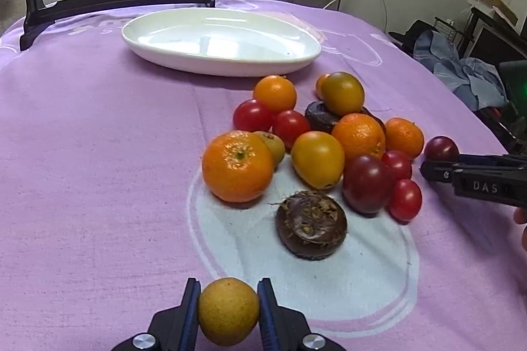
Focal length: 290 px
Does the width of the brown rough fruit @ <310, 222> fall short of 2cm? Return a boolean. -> False
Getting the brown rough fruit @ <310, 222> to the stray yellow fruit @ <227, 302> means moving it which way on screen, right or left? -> Left
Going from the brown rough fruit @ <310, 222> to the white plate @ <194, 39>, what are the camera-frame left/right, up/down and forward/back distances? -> Left: 9.1cm; up: 24.6cm; forward: 18.3cm
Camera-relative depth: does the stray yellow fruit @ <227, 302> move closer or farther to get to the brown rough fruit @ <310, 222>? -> Farther
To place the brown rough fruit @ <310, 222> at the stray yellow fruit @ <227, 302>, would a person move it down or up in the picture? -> Down
